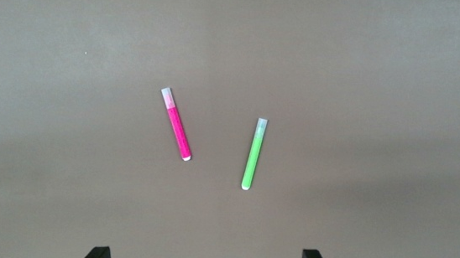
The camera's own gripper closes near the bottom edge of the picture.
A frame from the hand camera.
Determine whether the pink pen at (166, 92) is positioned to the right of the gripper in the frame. nope
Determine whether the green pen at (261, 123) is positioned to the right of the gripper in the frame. yep
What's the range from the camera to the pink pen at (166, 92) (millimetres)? 563
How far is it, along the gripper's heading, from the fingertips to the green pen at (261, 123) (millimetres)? 409
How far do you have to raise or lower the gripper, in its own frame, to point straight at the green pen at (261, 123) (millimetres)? up 40
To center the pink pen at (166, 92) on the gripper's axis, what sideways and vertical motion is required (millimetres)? left 97, up 94
